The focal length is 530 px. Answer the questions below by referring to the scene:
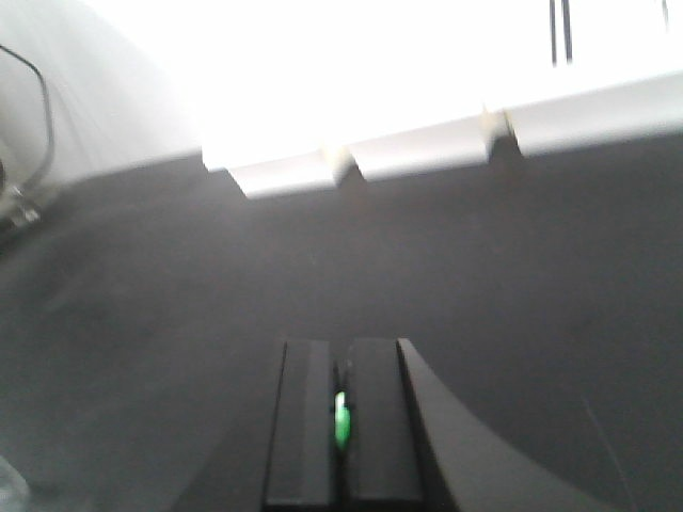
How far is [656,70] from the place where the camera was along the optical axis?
14.07 inches

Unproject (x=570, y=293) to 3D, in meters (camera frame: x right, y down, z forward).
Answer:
(0.129, 0.031, 0.300)

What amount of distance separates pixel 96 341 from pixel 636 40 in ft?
1.680

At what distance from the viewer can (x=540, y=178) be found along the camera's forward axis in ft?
1.347

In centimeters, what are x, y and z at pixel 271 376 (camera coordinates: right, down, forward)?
(-1.3, 2.5, 9.8)

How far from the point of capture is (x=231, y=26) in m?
0.750

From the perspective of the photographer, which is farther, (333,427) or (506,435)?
(506,435)

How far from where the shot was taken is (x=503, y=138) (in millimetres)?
470

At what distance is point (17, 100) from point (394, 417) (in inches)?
45.98

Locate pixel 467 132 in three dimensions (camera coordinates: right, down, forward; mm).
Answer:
(111, -93, 461)

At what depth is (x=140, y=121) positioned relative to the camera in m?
0.947

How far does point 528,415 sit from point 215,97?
2.389 ft

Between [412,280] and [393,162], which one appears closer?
[412,280]

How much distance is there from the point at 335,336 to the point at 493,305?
10.3 centimetres

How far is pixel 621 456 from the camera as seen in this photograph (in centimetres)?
21.6

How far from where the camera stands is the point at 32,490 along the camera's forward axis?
334 millimetres

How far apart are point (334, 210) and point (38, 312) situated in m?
0.340

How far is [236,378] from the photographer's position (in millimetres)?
352

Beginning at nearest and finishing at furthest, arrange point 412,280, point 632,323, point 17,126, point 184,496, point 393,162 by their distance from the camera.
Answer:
point 184,496 → point 632,323 → point 412,280 → point 393,162 → point 17,126

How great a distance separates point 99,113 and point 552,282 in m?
0.911

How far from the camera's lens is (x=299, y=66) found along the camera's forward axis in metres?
0.684

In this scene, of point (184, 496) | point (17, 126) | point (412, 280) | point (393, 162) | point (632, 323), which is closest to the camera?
point (184, 496)
